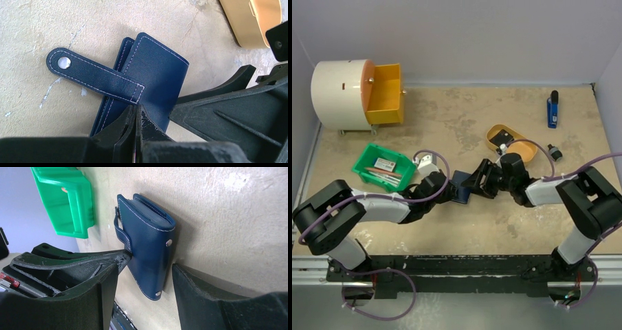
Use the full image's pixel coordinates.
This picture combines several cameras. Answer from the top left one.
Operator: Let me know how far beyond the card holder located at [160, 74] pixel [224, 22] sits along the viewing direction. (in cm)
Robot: 10.8 centimeters
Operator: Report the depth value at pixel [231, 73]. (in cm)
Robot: 29.0 centimeters
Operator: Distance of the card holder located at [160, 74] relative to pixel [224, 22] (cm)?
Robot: 18.1 centimeters
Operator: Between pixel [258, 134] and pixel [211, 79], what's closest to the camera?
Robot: pixel [258, 134]
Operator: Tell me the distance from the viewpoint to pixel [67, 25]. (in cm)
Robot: 13.4 centimeters
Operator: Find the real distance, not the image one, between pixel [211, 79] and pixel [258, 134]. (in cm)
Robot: 13.9 centimeters
